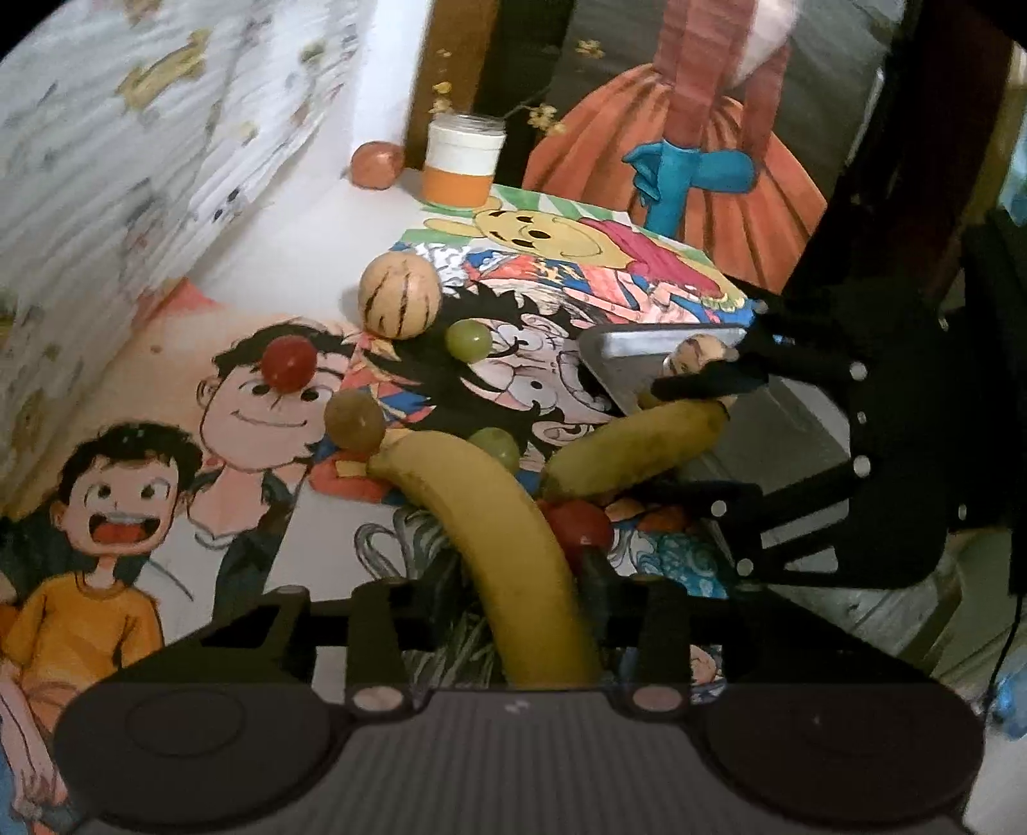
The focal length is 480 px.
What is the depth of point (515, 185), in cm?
75.9
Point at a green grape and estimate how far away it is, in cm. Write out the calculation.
Location: (467, 340)
Opposite edges: (448, 351), (490, 330)
Size in pixels = √((490 - 448)² + (351 - 330)²) = 47 px
Actual size ≈ 2.7 cm
Depth = focal length × actual size / size in pixels = 480 × 2.7 / 47 = 27.6 cm
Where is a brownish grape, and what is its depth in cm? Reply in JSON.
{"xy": [355, 418], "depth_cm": 19.3}
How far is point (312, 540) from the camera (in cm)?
16.5
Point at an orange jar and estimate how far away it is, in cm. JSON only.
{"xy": [464, 160], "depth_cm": 43.9}
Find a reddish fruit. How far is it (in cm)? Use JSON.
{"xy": [377, 163], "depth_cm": 45.7}
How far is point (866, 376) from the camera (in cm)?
15.1
